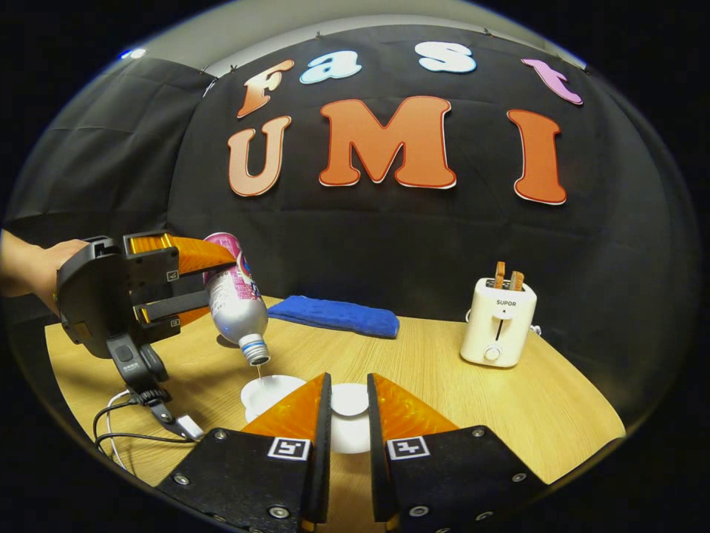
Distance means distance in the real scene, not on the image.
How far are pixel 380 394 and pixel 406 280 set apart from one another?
0.49m

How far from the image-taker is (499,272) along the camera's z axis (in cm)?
38.5

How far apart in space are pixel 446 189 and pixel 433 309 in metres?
0.35

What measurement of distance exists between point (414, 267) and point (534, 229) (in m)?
0.32

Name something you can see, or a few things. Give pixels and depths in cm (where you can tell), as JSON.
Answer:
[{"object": "wooden table", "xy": [535, 414]}, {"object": "toaster", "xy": [498, 322], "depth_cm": 32.0}, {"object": "white teacup lid", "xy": [350, 400], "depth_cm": 11.2}, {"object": "blue cloth", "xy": [335, 315], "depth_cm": 56.7}]

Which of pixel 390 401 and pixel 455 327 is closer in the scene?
pixel 390 401

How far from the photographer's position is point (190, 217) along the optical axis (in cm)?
81.4

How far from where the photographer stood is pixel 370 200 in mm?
572

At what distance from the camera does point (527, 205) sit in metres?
0.41

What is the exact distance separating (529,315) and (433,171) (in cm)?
40.2

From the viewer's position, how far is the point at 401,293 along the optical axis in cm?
60.7

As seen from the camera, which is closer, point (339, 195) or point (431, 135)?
point (431, 135)

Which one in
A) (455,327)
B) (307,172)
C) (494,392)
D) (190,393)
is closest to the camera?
(190,393)

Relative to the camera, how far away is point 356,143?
0.54m

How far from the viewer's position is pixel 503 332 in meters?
0.32

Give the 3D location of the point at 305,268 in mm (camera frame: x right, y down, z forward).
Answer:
(-145, 6, 686)

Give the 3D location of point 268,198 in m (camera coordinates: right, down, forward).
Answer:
(-0.268, -0.246, 0.677)

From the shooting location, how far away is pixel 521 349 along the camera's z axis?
31.1cm
